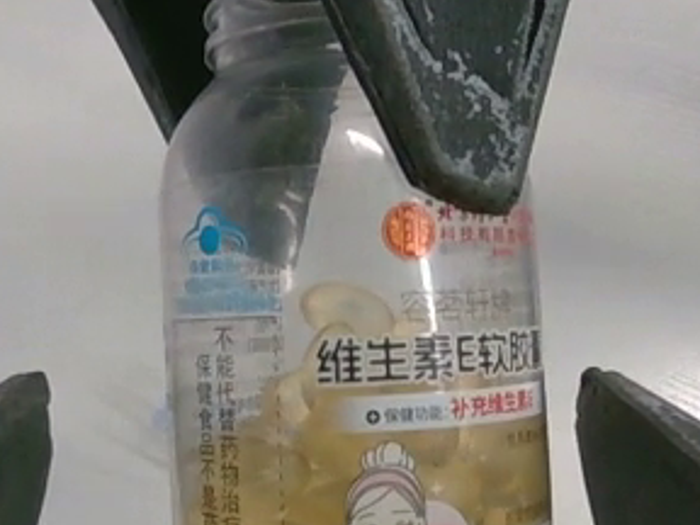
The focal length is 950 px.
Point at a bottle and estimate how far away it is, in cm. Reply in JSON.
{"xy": [358, 385], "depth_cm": 10.9}
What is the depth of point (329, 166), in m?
0.11
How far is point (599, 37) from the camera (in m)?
0.51
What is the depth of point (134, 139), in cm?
54.3
